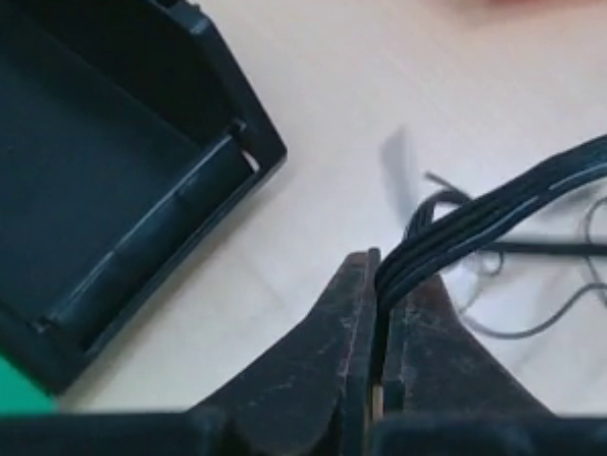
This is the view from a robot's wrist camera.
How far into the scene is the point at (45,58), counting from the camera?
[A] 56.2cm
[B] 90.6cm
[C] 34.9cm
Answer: [C] 34.9cm
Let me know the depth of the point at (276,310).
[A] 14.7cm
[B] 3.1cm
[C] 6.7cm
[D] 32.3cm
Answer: [D] 32.3cm
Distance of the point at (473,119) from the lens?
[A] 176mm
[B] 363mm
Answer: [B] 363mm
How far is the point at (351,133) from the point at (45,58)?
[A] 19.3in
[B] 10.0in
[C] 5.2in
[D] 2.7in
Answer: [C] 5.2in
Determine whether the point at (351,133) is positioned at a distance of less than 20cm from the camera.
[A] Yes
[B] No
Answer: [B] No
